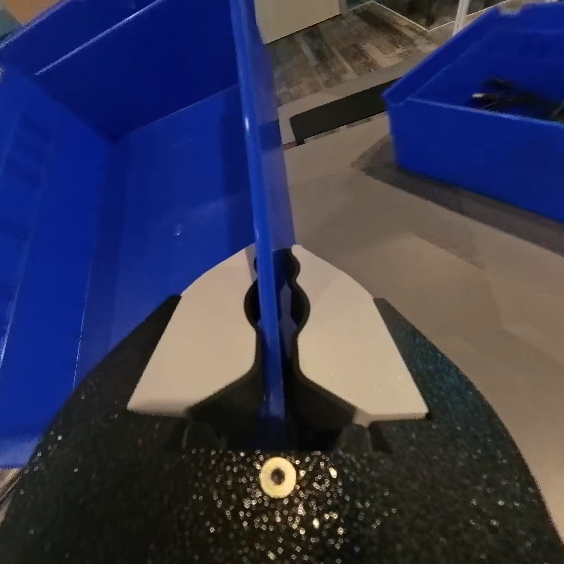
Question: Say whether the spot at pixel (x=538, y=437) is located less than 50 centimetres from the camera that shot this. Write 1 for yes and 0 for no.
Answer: 1

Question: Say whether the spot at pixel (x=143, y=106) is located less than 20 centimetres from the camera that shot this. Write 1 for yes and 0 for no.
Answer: 0

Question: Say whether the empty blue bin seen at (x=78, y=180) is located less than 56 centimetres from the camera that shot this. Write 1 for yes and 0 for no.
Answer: 1

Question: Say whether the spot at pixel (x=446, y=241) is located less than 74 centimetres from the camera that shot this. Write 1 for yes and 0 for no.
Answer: 1

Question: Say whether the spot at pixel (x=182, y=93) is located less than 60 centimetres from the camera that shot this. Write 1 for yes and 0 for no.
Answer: 1

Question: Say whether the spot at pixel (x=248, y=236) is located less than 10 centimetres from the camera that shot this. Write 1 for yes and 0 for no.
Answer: 0

